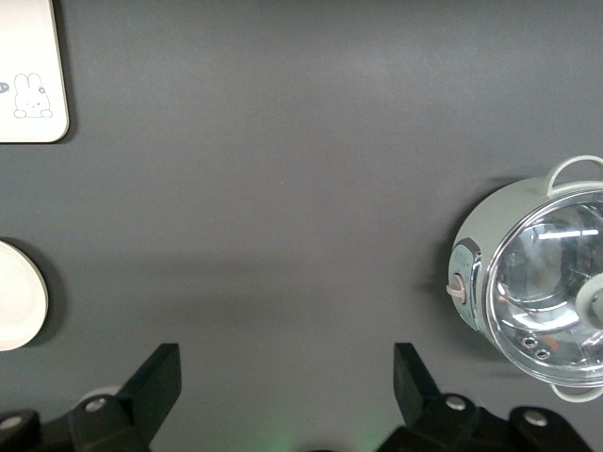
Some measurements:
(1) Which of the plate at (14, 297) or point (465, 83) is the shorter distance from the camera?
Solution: Pretty sure it's point (465, 83).
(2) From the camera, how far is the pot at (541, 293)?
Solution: Roughly 52.8 centimeters from the viewpoint.
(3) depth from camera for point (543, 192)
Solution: Maybe 42.1 centimeters.
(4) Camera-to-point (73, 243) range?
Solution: 58.7 centimeters.
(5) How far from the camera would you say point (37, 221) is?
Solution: 58.3 centimeters or so.
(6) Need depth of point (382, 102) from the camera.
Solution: Roughly 51.4 centimeters.
